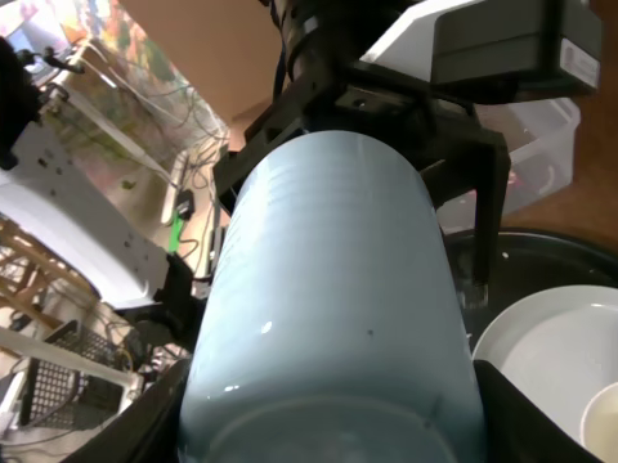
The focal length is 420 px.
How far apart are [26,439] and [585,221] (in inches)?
81.74

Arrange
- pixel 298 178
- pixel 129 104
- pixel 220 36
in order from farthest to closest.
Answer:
1. pixel 129 104
2. pixel 220 36
3. pixel 298 178

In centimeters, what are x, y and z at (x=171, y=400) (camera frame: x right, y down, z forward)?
(-2.7, 3.3, 8.3)

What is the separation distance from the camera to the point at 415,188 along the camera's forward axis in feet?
0.378

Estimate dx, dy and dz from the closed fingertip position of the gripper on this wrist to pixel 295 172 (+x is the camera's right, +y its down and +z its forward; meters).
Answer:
(-0.008, -0.050, 0.015)

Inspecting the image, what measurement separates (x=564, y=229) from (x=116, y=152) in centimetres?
249.8

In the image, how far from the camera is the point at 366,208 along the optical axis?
0.097 m

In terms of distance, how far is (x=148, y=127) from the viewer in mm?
2441

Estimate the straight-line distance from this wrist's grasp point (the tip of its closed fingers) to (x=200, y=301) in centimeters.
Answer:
44.2

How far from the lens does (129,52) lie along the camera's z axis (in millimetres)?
2161

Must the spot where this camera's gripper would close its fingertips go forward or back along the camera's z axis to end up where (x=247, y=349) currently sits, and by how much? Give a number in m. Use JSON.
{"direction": "back", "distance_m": 0.022}

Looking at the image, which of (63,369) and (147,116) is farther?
(147,116)

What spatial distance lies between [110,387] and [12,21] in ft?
5.638

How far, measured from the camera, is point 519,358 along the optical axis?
36.9 centimetres

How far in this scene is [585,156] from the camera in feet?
1.490

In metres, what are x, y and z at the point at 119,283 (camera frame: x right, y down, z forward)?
(-0.180, 0.049, 0.405)

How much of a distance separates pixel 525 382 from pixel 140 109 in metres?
2.446

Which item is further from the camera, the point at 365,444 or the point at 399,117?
the point at 399,117

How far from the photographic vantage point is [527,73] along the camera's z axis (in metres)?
0.121

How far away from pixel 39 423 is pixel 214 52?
1.586 metres

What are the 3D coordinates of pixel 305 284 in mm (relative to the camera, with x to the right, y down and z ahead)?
(0, 10, 80)

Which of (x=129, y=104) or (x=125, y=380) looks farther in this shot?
(x=129, y=104)

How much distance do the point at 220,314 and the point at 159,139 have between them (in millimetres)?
2632

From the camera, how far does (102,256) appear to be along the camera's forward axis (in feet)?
1.234

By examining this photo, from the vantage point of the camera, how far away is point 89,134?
2.335 meters

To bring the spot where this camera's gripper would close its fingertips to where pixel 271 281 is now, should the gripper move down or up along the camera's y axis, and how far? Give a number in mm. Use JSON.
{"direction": "up", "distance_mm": 25}

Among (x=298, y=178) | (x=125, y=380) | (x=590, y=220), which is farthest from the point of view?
(x=125, y=380)
